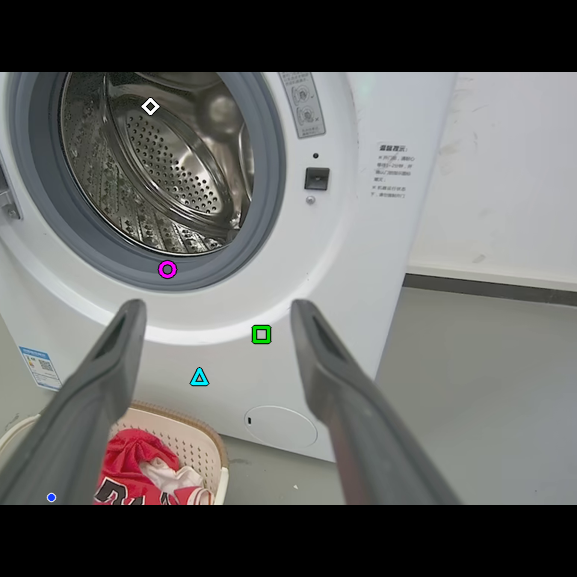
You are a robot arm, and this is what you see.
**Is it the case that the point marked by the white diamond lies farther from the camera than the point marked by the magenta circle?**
yes

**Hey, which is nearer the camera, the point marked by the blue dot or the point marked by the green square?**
the point marked by the blue dot

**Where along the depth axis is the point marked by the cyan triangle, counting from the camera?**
about 552 millimetres

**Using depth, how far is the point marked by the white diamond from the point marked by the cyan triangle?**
about 554 millimetres

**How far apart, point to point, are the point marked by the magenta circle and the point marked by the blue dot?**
about 457 millimetres

